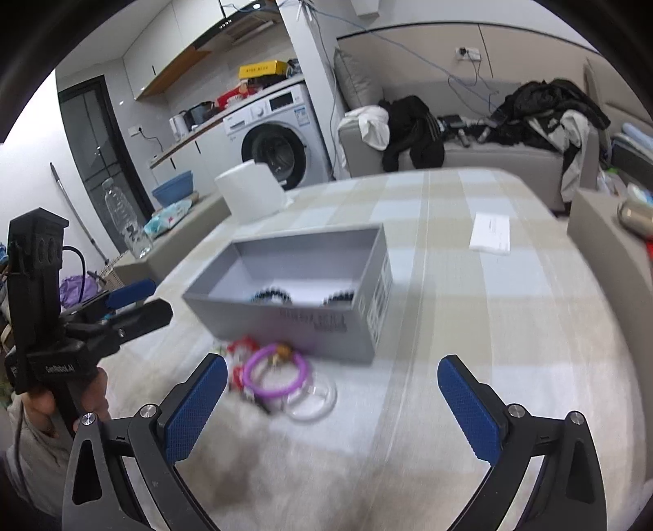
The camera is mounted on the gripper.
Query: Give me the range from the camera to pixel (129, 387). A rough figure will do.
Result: roughly 22 cm
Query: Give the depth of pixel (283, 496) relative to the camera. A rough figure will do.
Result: roughly 12 cm
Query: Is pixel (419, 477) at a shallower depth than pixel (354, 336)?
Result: yes
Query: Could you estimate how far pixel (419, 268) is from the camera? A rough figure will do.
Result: roughly 25 cm
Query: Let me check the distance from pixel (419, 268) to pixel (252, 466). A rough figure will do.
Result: roughly 24 cm
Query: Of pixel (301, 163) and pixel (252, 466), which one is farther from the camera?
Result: pixel (301, 163)
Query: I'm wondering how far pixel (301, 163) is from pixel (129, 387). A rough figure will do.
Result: roughly 136 cm
